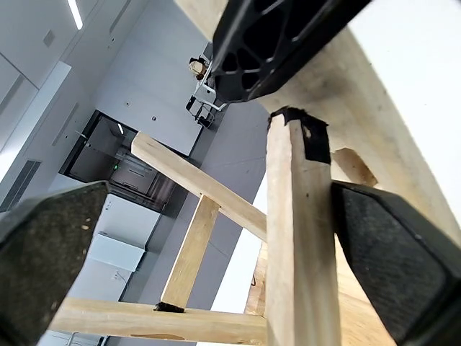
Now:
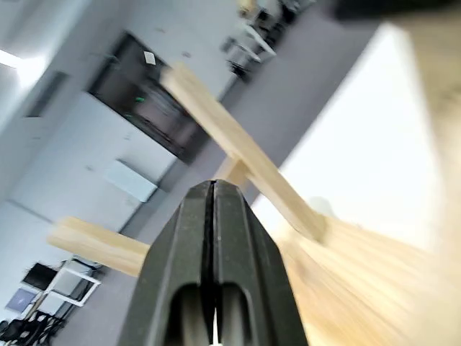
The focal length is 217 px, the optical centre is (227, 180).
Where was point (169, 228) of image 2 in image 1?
on the gripper
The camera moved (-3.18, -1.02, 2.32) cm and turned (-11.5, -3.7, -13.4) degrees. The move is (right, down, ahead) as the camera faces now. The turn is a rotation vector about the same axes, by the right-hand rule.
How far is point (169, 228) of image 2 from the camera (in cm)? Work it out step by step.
Same point in image 1: it moves with the camera, so can't triangulate
Depth ≈ 6.9 cm
